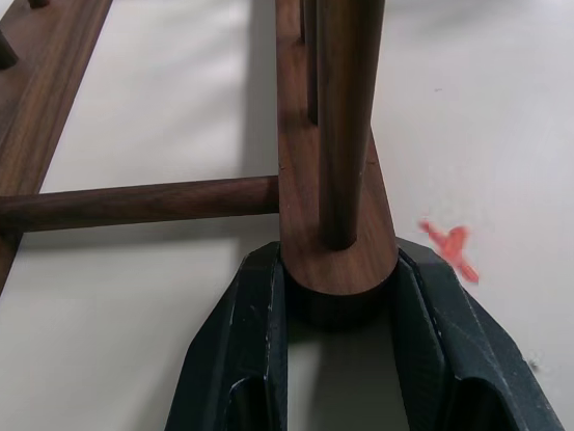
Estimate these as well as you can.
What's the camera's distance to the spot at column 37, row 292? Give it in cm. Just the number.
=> 11.0
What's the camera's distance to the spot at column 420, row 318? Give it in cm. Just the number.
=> 6.8
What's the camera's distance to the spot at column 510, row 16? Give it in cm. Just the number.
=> 17.4
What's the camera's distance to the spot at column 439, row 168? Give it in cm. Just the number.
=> 12.3
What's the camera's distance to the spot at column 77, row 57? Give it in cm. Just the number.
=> 16.8
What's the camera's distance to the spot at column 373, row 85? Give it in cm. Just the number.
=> 5.9
